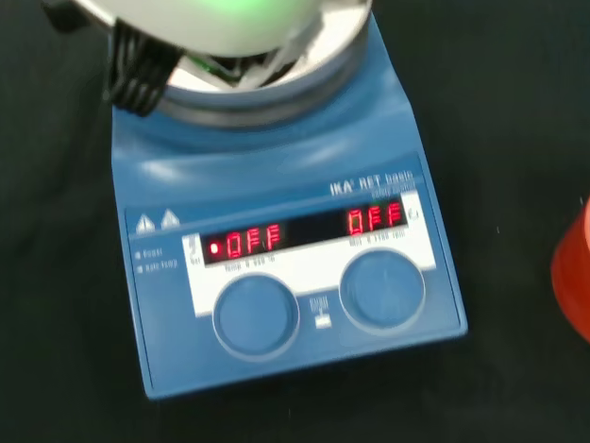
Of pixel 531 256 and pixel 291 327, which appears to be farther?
pixel 531 256

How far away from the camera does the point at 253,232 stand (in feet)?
0.949

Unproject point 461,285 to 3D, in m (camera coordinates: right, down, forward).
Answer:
(0.091, 0.035, 0.317)

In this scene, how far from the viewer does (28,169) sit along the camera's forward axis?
0.365m

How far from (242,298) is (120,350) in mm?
80

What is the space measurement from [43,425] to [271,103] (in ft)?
0.651

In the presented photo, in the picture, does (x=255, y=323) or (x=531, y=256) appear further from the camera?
(x=531, y=256)

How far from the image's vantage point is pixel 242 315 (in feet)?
0.902

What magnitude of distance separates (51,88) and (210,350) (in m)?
0.231

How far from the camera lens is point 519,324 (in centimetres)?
30.8

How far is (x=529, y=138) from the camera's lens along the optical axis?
36.2cm

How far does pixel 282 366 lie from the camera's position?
272 mm

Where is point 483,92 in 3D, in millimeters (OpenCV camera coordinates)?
(124, -85, 381)

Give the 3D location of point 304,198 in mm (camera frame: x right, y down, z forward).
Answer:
(5, -12, 294)

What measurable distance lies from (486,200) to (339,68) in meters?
0.122

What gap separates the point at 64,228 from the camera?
1.129ft

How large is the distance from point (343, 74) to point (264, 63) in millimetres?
43

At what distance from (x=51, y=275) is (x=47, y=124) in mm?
109

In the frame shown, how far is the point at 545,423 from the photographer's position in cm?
28.4

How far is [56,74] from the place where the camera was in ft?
1.316
